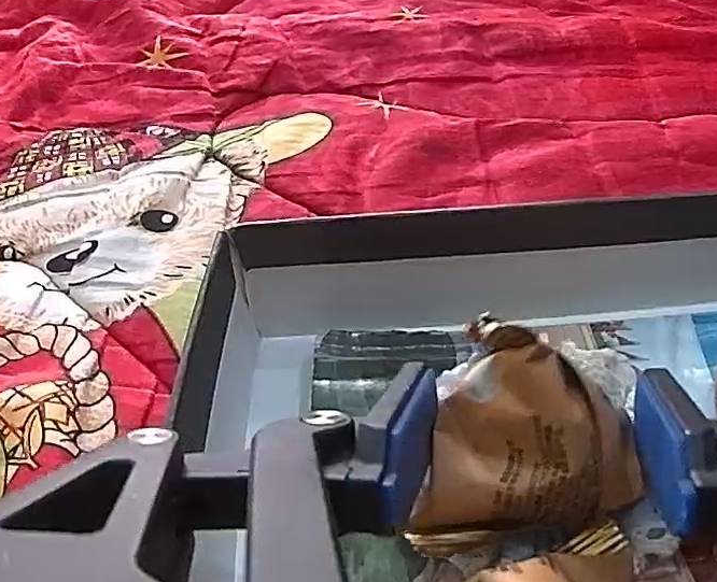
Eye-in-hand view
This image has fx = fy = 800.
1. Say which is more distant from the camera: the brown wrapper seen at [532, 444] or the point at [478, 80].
The point at [478, 80] is farther.
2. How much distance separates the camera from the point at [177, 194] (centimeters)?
Roughly 30.3 centimeters.
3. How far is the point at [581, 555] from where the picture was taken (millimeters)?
It's roughly 139 millimeters from the lens.
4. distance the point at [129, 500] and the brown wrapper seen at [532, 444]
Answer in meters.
About 0.075 meters, straight-line.
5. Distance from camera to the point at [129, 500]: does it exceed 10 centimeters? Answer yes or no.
No.
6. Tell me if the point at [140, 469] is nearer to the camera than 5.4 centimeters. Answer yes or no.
No.
